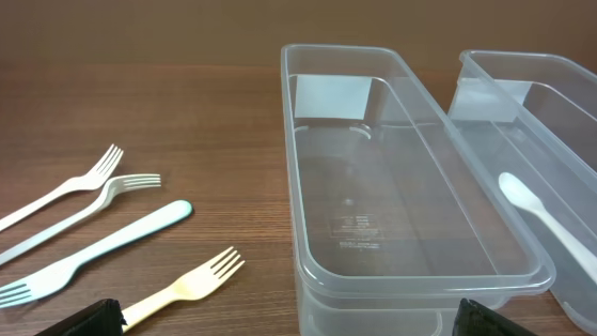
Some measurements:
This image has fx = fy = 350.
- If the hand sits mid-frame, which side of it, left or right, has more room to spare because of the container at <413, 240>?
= left
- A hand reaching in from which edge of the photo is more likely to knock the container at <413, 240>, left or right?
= right
